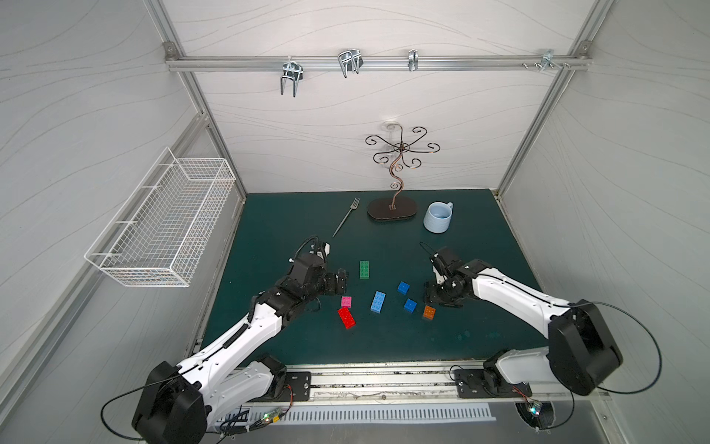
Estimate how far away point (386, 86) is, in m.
0.895
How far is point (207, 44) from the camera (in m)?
0.793
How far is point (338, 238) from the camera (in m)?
1.095
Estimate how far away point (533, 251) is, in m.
1.076
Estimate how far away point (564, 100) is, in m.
0.907
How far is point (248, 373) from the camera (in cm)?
58.9
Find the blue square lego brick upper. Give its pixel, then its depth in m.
(403, 287), 0.926 m
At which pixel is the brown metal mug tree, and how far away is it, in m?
(386, 208), 1.168 m
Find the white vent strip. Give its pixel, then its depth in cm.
(213, 417), 46.9 cm
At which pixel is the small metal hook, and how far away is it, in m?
(412, 64), 0.797 m
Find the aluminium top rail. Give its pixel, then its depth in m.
(172, 63), 0.780 m
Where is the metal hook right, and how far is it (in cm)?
(548, 59), 78.6 cm
